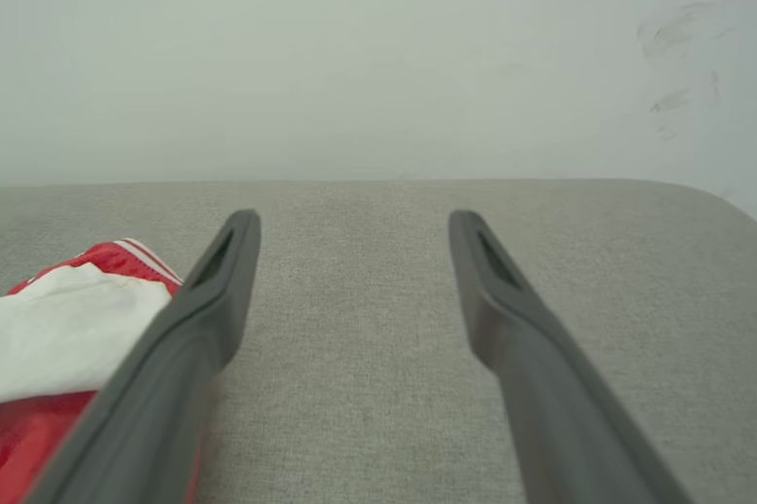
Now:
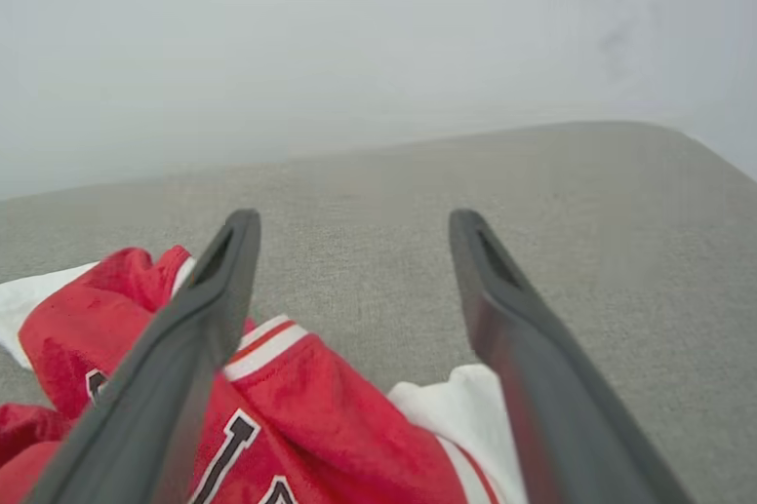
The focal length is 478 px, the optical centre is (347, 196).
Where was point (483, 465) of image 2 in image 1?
hidden
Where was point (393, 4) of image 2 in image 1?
[459, 46]
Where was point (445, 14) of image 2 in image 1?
[507, 60]
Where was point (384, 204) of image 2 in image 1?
[440, 237]
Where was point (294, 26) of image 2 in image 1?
[361, 56]
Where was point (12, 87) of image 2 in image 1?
[88, 80]
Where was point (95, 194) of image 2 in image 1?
[160, 192]
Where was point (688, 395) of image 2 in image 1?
[730, 458]
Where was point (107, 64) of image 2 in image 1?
[181, 71]
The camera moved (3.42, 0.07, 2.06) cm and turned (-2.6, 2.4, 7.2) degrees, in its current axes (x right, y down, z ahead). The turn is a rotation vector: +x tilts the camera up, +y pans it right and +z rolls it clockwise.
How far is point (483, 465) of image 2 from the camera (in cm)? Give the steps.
In image 1: hidden, so can't triangulate
Depth ≈ 18.7 cm
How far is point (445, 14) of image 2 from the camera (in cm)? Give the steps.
In image 1: (507, 60)
Lens distortion: small
Without the rotation = (507, 60) rotated by (2.6, -2.4, -7.2) degrees = (468, 20)
Shift in x = 468 − 445 = 23 px
Pixels from centre = 468 − 347 = 121 px
Depth = (focal length × move right − pixels from centre × move ahead) / shift = (478 × 3.42 − 121 × 2.06) / 23 = (1634.76 − 249.26) / 23 = 1385.5 / 23 = 60.2 cm
